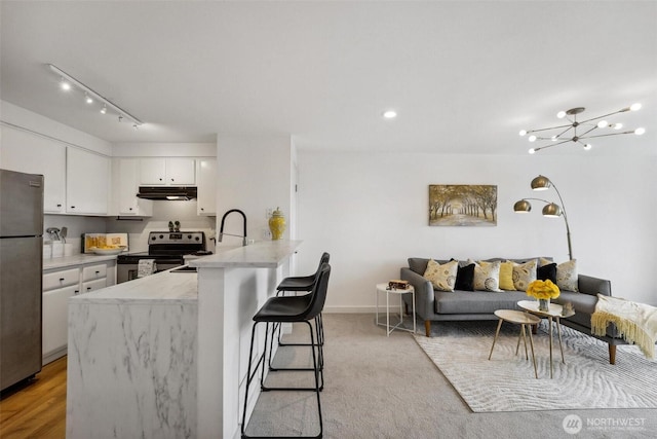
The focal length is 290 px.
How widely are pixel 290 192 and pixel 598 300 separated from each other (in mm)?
3668

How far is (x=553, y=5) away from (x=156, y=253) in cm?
465

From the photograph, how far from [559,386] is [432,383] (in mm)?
1054

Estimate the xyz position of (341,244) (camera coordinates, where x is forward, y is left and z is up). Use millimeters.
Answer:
(4547, -202, -387)

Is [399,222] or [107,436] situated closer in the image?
[107,436]

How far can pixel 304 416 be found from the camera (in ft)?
6.64

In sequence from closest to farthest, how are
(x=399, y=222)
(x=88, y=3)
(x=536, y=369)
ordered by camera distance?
1. (x=88, y=3)
2. (x=536, y=369)
3. (x=399, y=222)

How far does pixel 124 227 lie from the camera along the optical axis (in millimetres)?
4293

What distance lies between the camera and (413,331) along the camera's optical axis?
3654mm

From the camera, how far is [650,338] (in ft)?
8.66

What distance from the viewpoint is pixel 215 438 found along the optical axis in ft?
5.01

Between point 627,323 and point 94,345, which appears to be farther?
point 627,323

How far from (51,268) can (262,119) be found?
251 cm

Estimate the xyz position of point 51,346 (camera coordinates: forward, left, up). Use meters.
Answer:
(2.77, 2.64, -1.22)

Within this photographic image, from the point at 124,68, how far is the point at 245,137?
1.60m

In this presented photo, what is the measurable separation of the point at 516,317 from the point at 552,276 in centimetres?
158

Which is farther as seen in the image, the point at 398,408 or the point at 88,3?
the point at 398,408

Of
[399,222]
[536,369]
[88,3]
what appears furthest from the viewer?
[399,222]

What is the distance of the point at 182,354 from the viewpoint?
5.24 feet

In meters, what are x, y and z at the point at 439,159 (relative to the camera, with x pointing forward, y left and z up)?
(4.61, -1.77, 0.95)

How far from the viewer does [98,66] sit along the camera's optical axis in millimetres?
2051

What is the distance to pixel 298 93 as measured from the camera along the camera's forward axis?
2475mm

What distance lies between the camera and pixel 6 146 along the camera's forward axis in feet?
8.89
